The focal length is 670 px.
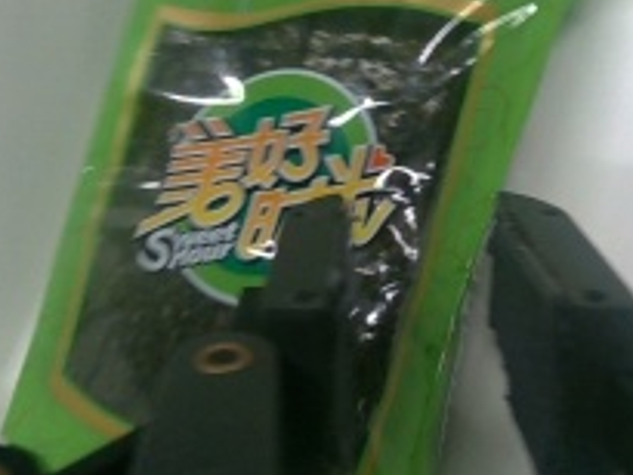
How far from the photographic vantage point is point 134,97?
163mm

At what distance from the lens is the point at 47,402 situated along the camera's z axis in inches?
6.06

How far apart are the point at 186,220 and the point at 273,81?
0.035 meters

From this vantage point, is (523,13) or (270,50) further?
(270,50)

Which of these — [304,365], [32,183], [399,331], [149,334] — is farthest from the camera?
[32,183]

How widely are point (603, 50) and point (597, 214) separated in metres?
0.034

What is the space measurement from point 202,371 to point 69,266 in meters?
0.102

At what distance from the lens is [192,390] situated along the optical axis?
6.7 cm

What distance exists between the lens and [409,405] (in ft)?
0.325

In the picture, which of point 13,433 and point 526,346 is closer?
point 526,346

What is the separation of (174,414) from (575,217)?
0.281ft

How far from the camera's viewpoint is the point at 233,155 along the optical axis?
14.4cm

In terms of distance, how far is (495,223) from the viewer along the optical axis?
0.103 m

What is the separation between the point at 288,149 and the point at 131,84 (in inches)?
2.00

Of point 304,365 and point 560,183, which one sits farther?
point 560,183

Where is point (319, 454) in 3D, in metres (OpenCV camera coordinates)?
(0.001, 0.026, 0.080)

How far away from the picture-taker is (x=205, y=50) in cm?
15.5

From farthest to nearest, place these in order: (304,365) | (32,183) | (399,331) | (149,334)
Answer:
(32,183)
(149,334)
(399,331)
(304,365)

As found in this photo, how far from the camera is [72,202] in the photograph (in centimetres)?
16.4

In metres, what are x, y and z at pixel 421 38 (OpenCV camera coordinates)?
(0.021, -0.039, 0.128)

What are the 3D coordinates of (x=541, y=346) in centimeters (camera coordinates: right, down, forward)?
(2.6, 1.3, 7.6)

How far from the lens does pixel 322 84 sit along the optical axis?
137 millimetres

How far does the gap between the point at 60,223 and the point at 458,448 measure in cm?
11.7
